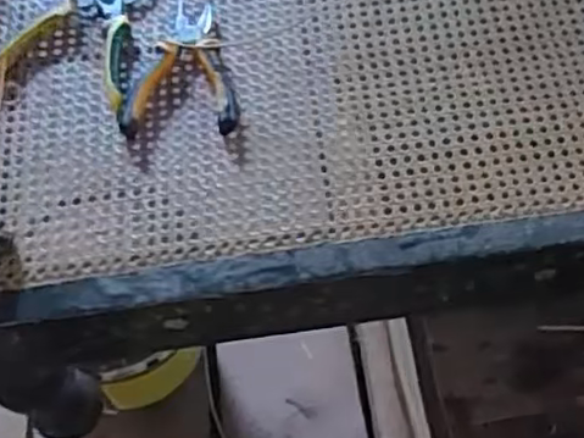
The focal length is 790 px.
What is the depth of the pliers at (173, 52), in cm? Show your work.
Edges: (209, 4), (127, 138)
Actual span across the view ≈ 14.9 cm
Apparent span = √((209 - 127)² + (138 - 4)²) = 157 px
Distance from the camera = focal length · actual span / apparent span = 790 · 14.9 / 157 = 75.0 cm
